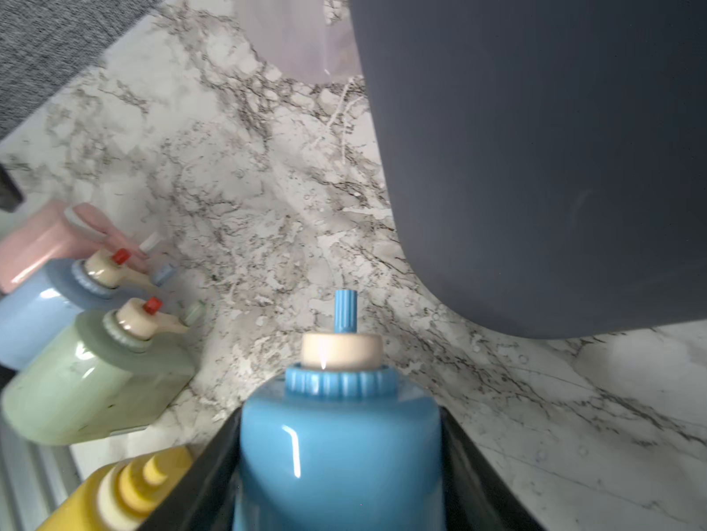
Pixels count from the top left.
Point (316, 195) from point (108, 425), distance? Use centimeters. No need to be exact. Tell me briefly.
The real-world distance between point (316, 195) and point (108, 425) is approximately 22 cm.
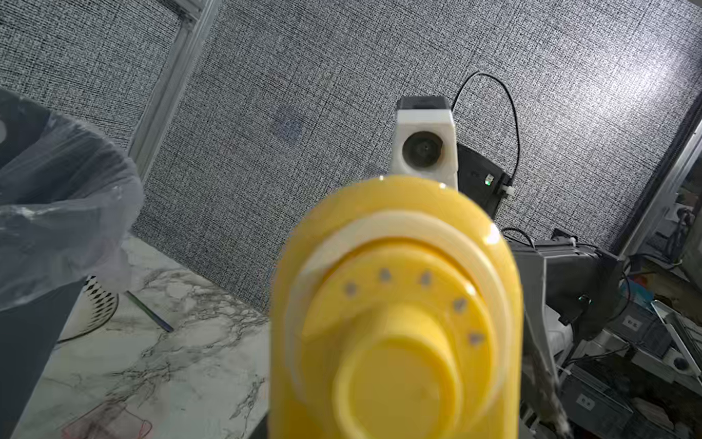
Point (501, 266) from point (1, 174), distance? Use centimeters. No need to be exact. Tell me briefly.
The real-world distance between point (501, 266) and point (1, 174) is approximately 37 cm.
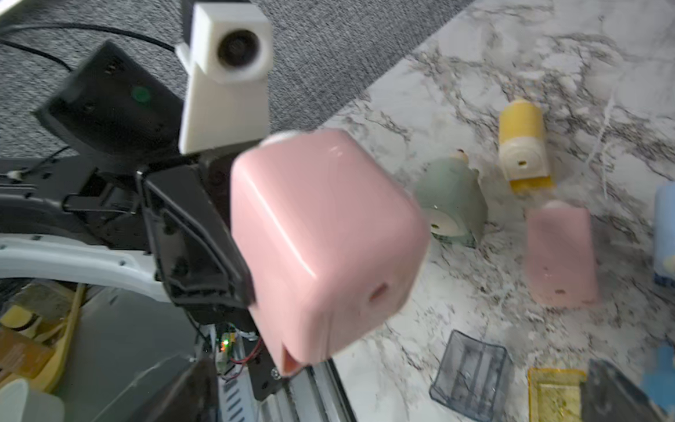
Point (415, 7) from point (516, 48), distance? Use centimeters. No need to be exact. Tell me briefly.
The real-world distance between point (415, 7) and point (516, 48) is approximately 25 cm.
